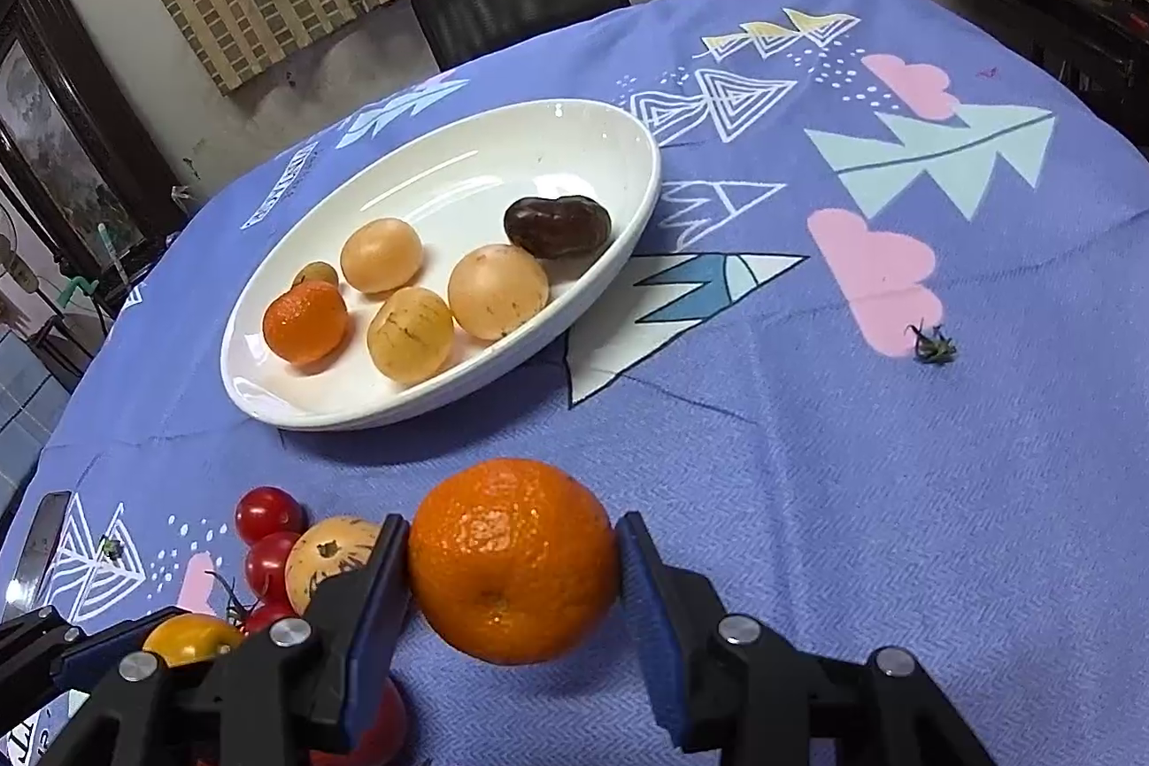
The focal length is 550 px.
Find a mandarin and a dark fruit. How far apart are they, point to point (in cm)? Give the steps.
Mandarin: at (512, 553), depth ~ 9.9 cm
Dark fruit: at (570, 225), depth ~ 21.3 cm
Difference across the image ~ 10.0 cm
Depth difference = 21.3 - 9.9 = 11.4 cm
Distance = sqrt(difference across the image**2 + depth difference**2) = sqrt(10.0**2 + 11.4**2) = 15.2 cm
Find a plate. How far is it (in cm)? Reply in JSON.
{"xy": [452, 185], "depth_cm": 33.8}
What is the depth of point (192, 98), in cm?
123.8
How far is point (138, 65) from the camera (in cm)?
111.7
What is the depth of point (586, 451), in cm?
18.3
